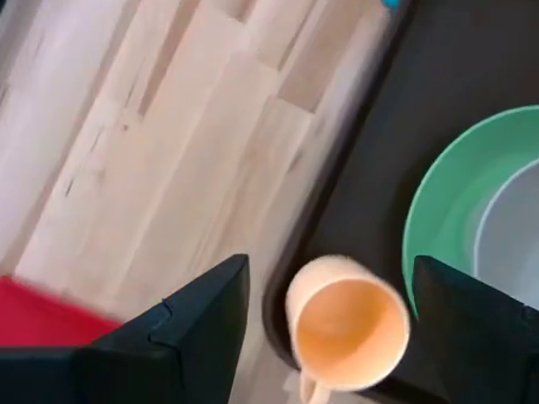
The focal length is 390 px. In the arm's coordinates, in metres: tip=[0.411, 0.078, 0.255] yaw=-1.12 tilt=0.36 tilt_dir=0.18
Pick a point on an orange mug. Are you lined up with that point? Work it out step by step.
Orange mug: pixel (345, 308)
Going straight down, the gripper lands at: (287, 230)
Error right in the image ≈ 0.055 m
Error up in the image ≈ -0.075 m
Image right, in the arm's axes = (cos(yaw), sin(yaw)) = (cos(-1.12), sin(-1.12)) = (0.436, -0.900)
Image up, in the arm's axes = (-sin(yaw), cos(yaw)) = (0.900, 0.436)
Move = error right × image right + error up × image up = 0.055 × (0.436, -0.900) + (-0.075) × (0.900, 0.436) = (-0.044, -0.082) m
New position = tip + move = (0.411, 0.078) + (-0.044, -0.082) = (0.367, -0.004) m
Length of the move = √((-0.044)² + (-0.082)²) = 0.093 m
Lined up (within 0.02 m)? 0.093 ≥ 0.02, so no
